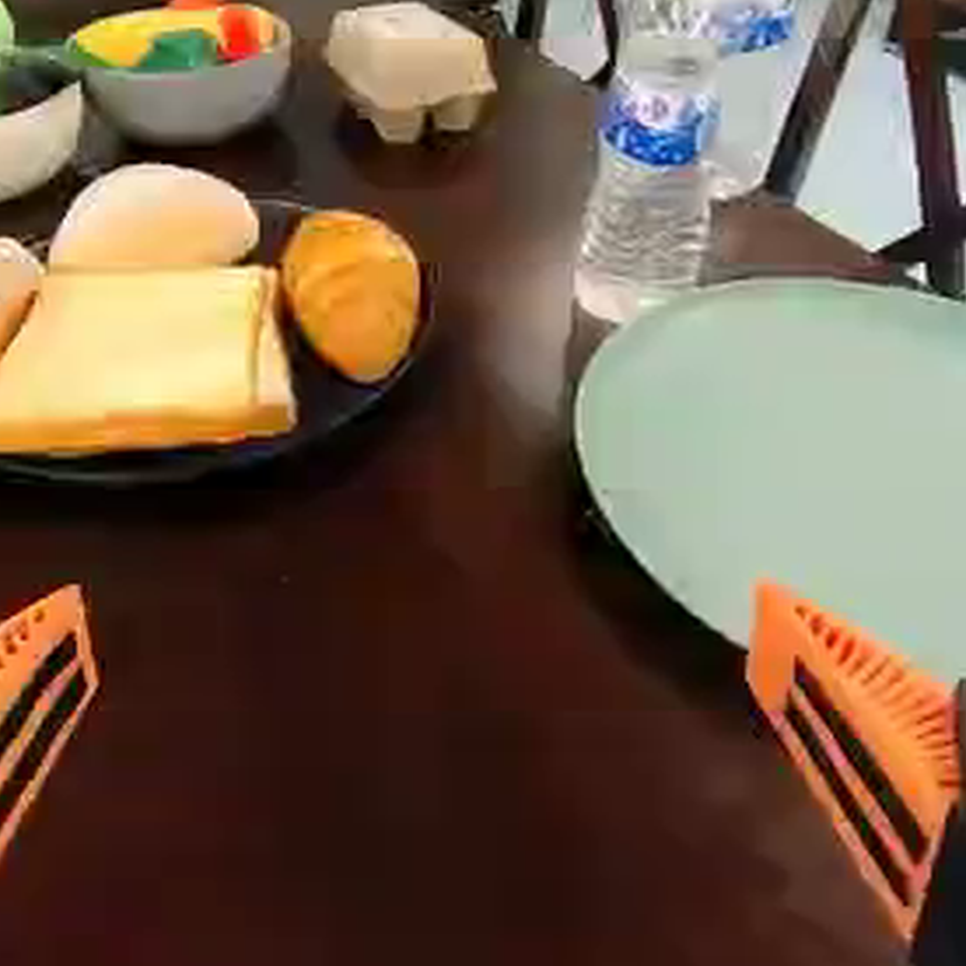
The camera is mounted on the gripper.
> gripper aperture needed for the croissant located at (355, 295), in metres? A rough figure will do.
About 0.08 m
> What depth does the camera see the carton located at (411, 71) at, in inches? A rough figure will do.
About 23 in
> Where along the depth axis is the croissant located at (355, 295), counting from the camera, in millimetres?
About 385 mm
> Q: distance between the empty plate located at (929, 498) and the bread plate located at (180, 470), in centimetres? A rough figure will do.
About 29 cm
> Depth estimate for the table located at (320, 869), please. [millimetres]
About 225 mm
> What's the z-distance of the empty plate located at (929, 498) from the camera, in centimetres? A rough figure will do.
About 32 cm
